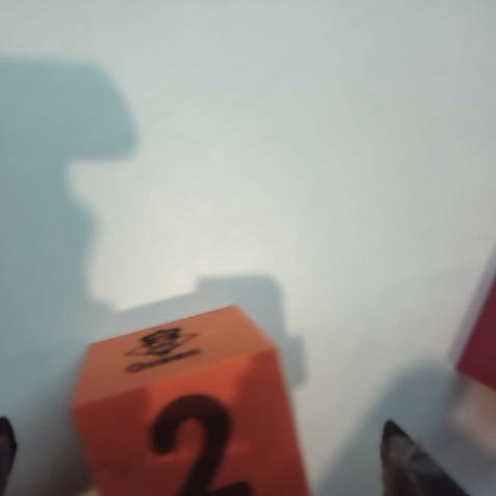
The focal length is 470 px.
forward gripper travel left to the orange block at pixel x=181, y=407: 11mm
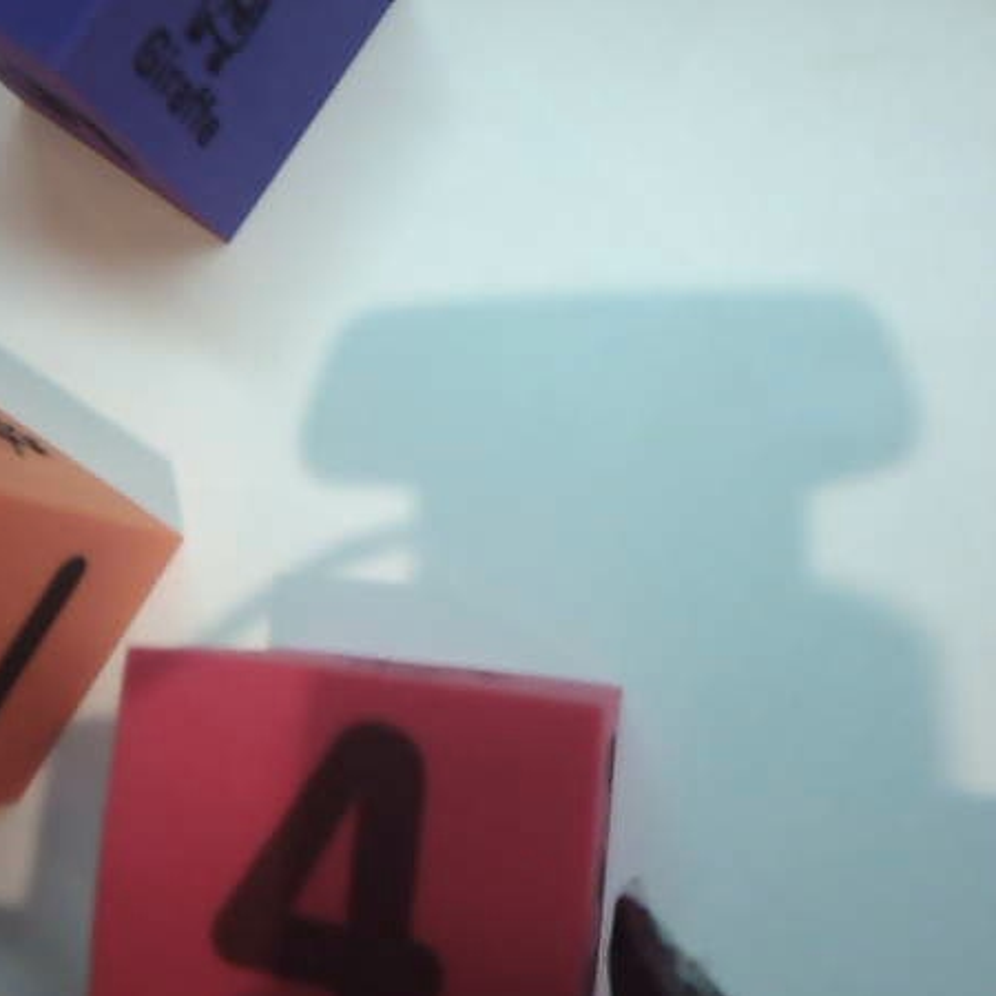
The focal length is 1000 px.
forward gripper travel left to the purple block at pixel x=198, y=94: 88mm
